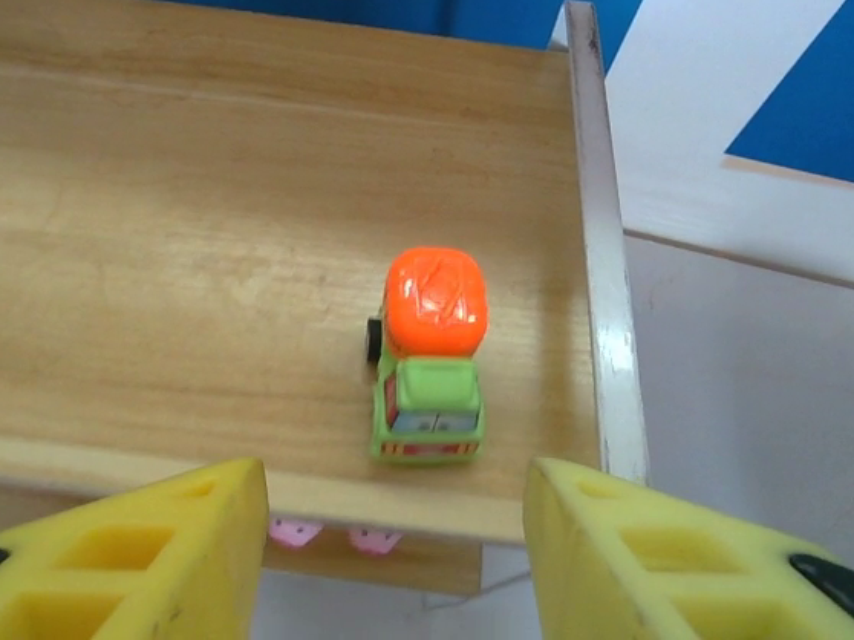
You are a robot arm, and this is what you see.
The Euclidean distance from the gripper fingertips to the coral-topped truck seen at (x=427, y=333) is 56mm.
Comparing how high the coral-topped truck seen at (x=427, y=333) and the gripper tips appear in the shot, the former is higher.
